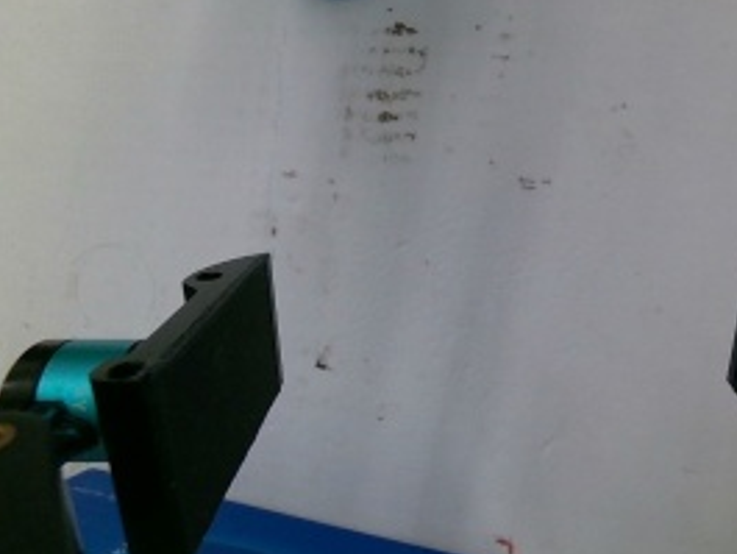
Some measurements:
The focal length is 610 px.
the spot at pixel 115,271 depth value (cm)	36.5
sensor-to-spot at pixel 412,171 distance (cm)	31.5
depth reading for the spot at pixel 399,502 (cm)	32.5
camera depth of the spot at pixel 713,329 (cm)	27.8
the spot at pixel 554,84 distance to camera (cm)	29.4
